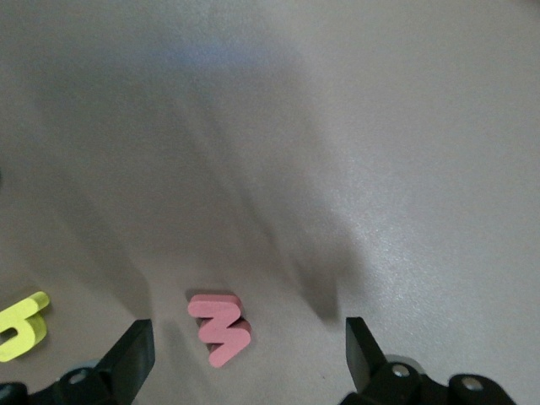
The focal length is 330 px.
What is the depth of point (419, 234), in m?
0.16
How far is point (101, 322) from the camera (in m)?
0.17
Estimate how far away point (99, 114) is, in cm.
15.1
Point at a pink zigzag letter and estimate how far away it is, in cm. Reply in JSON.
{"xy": [229, 339], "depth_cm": 15.5}
